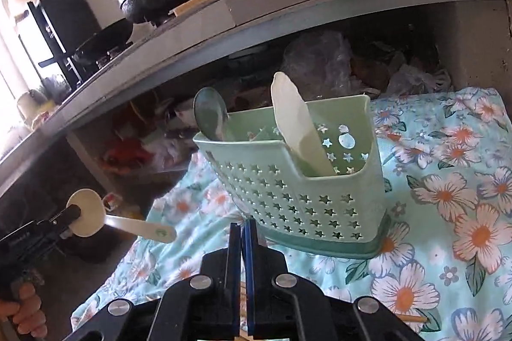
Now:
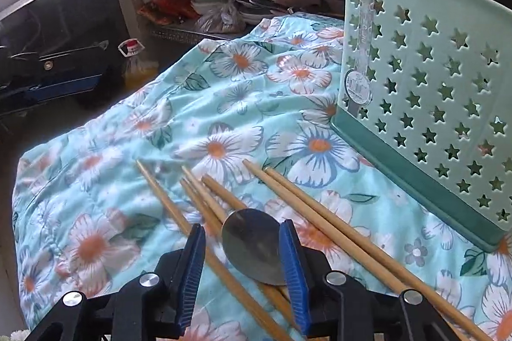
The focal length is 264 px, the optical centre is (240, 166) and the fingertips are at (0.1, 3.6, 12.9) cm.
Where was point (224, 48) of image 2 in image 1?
[169, 202]
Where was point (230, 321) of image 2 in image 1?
out of view
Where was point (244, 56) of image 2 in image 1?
[183, 202]
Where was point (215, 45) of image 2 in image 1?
[163, 202]
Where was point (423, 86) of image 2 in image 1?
[260, 195]
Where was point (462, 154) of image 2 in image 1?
[303, 219]
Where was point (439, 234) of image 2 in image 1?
[323, 266]
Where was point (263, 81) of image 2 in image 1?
[199, 217]
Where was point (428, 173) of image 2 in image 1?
[298, 235]
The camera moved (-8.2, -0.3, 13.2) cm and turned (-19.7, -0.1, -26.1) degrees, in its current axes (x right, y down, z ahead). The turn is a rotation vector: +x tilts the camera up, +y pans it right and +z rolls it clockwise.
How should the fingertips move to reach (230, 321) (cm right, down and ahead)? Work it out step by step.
Same point in image 1: out of view, so can't triangulate
Depth ≈ 12.6 cm
Right of the camera ≈ -0.5 cm
Down from the camera ≈ 8.4 cm
Offset = (right, down, depth) - fingertips = (-0.5, 8.4, 12.6) - (0.1, 3.6, 12.9) = (-0.6, 4.8, -0.3) cm
Between the fingers? no
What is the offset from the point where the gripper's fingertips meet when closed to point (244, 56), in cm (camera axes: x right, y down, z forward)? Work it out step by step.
Same point in image 1: (183, 202)
Lens distortion: small
Corrected for the turn = (183, 202) rotated by (19.7, 0.1, 26.1) degrees = (192, 83)
Parallax in x = 192 - 244 = -52 px
Pixels from centre = 192 - 240 = -48 px
Depth = (focal length × move right - pixels from centre × move ahead) / parallax = (264 × (-8.2) - (-48) × 13.2) / (-52) = (-2164.8 - (-633.6)) / (-52) = -1531.2 / (-52) = 29.4 cm
Right of the camera ≈ 0.5 cm
Down from the camera ≈ -13.1 cm
Offset = (right, down, depth) - fingertips = (0.5, -13.1, 29.4) - (0.1, 3.6, 12.9) = (0.4, -16.7, 16.5) cm
Between the fingers? no
